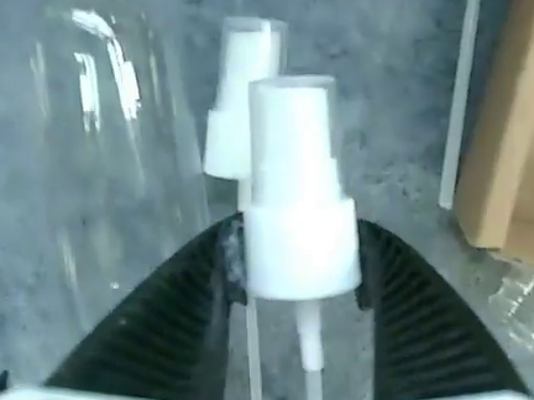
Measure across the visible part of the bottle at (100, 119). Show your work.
Physical span: about 4.6 cm
Edges: (42, 128), (186, 106)
Span in pixels = sqrt((186 - 42)^2 + (128 - 106)^2) = 146 px
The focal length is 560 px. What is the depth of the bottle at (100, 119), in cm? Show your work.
Distance from the camera = focal length * physical span / span in pixels = 560 * 4.6 / 146 = 17.6 cm
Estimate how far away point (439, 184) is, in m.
0.155
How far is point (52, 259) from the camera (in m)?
0.174
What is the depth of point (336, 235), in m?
0.111
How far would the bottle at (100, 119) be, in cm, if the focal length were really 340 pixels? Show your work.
Distance from the camera = focal length * physical span / span in pixels = 340 * 4.6 / 146 = 10.7 cm
